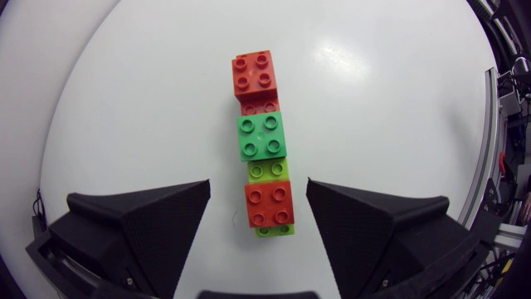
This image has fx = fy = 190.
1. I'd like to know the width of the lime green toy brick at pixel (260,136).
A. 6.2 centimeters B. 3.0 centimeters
B.
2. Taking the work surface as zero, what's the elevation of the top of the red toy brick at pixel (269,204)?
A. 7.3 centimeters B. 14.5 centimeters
A.
